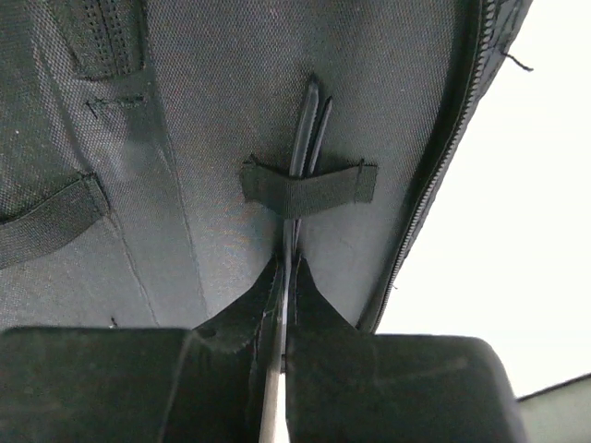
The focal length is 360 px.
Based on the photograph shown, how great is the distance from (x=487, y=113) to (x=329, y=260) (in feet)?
0.259

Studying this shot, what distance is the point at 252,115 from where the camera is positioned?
4.01 inches

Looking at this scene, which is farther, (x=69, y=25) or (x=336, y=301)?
(x=336, y=301)

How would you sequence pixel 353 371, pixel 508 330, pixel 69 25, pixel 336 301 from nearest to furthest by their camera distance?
pixel 353 371
pixel 69 25
pixel 336 301
pixel 508 330

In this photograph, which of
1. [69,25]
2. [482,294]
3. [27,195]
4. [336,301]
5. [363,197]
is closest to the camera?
[69,25]

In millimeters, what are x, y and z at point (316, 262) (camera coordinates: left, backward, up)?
(-6, -151, -18)

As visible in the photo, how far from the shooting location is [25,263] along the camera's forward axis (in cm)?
12.1

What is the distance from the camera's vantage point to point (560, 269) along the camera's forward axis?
185mm

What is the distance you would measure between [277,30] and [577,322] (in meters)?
0.259

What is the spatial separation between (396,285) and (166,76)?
0.137 metres

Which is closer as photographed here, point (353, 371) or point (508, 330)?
point (353, 371)

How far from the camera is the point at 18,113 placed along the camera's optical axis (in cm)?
8.7

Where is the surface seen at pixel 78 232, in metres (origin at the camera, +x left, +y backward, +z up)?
(0.073, -0.118, -0.004)

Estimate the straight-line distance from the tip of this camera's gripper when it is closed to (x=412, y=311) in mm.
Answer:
88

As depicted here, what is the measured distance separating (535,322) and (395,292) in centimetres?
11.1

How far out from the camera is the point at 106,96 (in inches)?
3.54

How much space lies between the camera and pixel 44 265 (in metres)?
0.125

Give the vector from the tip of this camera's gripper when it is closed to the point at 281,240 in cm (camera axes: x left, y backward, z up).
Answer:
(0.3, 1.0, 1.0)

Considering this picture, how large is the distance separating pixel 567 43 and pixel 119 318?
0.191m

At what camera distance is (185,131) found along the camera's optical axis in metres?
0.104

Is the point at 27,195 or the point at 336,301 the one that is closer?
the point at 27,195

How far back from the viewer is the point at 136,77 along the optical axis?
0.089 metres

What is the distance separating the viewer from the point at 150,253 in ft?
0.441

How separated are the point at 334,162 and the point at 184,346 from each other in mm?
90

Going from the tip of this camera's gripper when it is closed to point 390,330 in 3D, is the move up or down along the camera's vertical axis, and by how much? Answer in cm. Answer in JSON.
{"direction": "down", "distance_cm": 4.7}

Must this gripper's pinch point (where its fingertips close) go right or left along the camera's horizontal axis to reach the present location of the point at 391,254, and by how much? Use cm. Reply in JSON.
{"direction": "right", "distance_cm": 4.3}

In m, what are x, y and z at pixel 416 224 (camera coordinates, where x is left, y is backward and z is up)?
(-0.045, -0.143, -0.002)
